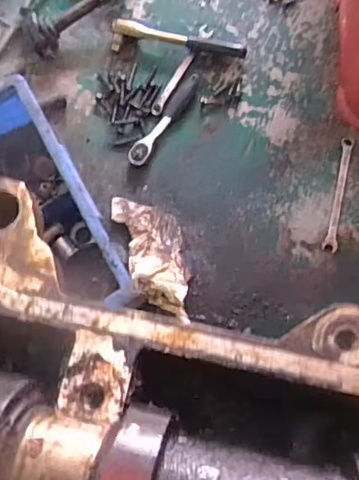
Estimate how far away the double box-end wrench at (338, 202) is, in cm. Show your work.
Opposite edges: (346, 137), (328, 252)
True span parallel to the image plane ≈ 15.1 cm
Span in the image = √((346 - 328)² + (252 - 137)²) = 116 px
Focal length ≈ 500 px
Depth = focal length × true span / span in the image = 500 × 15.1 / 116 = 65.1 cm
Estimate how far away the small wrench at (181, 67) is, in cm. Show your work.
Opposite edges: (205, 31), (151, 114)
True span parallel to the image plane ≈ 13.9 cm
Span in the image = √((205 - 151)² + (114 - 31)²) = 99 px
Depth = focal length × true span / span in the image = 500 × 13.9 / 99 = 70.2 cm
